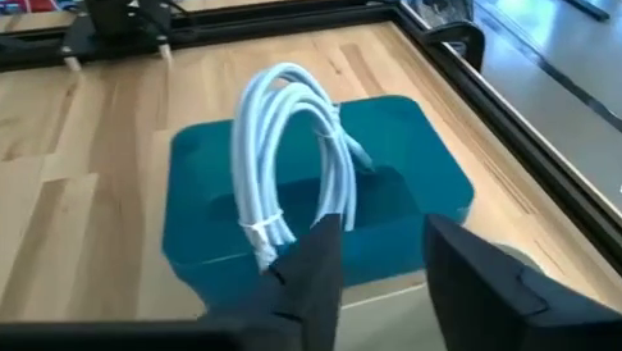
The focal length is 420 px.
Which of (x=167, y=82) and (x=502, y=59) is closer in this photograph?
(x=167, y=82)

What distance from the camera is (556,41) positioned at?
7.792 ft

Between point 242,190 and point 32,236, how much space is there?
21.7cm

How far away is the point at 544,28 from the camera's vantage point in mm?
2511

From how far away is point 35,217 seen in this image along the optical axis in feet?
1.154

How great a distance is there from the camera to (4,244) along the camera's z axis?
33.4 cm

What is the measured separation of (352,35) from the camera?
1.856 ft

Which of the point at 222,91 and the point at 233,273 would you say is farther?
the point at 222,91

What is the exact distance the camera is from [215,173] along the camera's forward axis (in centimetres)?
33.2

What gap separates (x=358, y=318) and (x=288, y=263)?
0.520 ft

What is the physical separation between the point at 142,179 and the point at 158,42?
23.4cm

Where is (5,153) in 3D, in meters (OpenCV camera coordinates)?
(-0.287, -0.022, 0.415)

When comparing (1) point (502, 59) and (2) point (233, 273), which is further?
(1) point (502, 59)

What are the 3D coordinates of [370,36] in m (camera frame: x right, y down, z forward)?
(0.083, -0.192, 0.560)

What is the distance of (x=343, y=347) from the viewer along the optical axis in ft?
0.770

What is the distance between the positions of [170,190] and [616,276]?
307 millimetres

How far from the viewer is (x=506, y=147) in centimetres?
37.7
